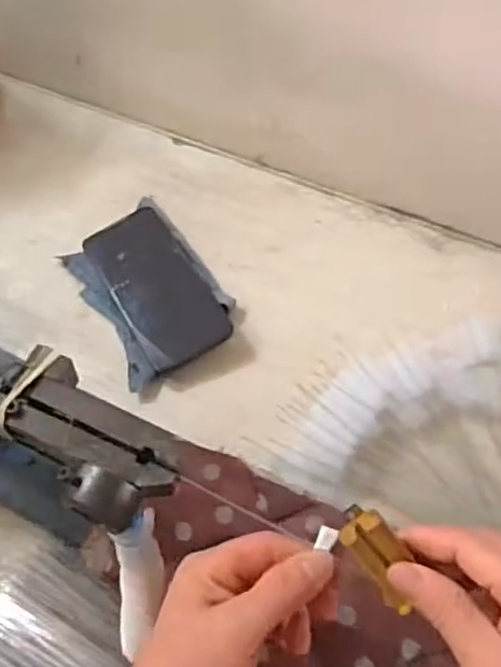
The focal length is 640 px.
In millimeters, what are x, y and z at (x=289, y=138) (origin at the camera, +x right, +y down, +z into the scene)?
(36, -197, 644)

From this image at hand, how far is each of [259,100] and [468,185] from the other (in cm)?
20.9

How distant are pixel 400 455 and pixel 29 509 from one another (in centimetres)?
28.5

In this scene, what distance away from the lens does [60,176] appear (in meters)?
0.637

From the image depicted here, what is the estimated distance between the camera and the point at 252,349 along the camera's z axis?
0.567m

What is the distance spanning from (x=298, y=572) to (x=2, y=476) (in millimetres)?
240

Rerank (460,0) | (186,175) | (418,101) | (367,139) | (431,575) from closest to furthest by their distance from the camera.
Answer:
1. (431,575)
2. (460,0)
3. (418,101)
4. (367,139)
5. (186,175)

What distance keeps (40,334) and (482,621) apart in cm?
40.8

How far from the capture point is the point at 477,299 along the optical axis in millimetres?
601

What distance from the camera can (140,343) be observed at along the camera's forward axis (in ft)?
1.799

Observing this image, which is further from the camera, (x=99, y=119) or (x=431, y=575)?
(x=99, y=119)

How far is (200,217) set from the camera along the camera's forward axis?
2.096ft

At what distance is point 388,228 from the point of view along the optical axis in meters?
0.641

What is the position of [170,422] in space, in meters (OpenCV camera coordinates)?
(-0.069, 0.073, 0.541)

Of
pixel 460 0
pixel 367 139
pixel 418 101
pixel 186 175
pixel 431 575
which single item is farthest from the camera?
pixel 186 175

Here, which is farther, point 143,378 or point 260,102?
point 260,102

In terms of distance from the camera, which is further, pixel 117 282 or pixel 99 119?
pixel 99 119

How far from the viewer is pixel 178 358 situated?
544 mm

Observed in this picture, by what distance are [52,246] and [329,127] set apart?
0.945ft

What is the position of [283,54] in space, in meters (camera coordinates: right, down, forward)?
(0.028, -0.252, 0.574)

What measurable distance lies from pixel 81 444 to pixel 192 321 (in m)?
0.216

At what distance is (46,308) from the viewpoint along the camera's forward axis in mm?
572

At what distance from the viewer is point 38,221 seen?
611mm
